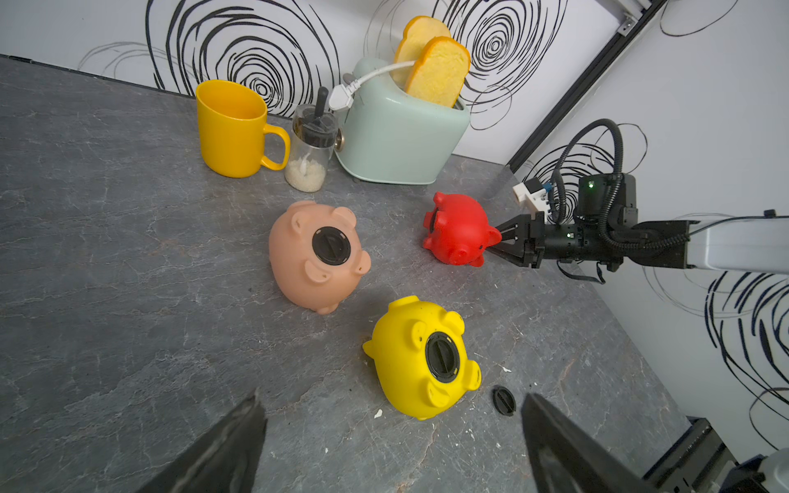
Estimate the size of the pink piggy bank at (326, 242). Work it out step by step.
Actual size ≈ 11.1 cm
Opposite edges: (281, 290), (354, 215)
Apparent size = √((354 - 281)² + (290 - 215)²) = 105 px
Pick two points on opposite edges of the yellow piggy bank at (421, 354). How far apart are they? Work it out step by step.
Actual size ≈ 9.8 cm
Opposite edges: (378, 376), (461, 336)
Apparent size = √((461 - 378)² + (376 - 336)²) = 92 px
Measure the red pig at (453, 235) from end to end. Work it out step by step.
Actual size ≈ 11.1 cm
Opposite edges: (437, 258), (478, 203)
Apparent size = √((478 - 437)² + (258 - 203)²) = 69 px
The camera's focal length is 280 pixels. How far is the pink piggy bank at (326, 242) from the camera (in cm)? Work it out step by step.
Distance = focal length · actual size / apparent size = 280 · 11.1 / 105 = 29.6 cm
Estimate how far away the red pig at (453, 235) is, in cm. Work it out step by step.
Distance = focal length · actual size / apparent size = 280 · 11.1 / 69 = 45.0 cm
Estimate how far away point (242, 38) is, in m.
0.477
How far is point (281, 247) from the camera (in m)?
0.290
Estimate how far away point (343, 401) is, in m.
0.306
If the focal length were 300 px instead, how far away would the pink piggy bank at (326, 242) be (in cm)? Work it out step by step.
Distance = focal length · actual size / apparent size = 300 · 11.1 / 105 = 31.7 cm
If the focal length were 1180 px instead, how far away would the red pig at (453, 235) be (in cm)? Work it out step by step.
Distance = focal length · actual size / apparent size = 1180 · 11.1 / 69 = 189.8 cm
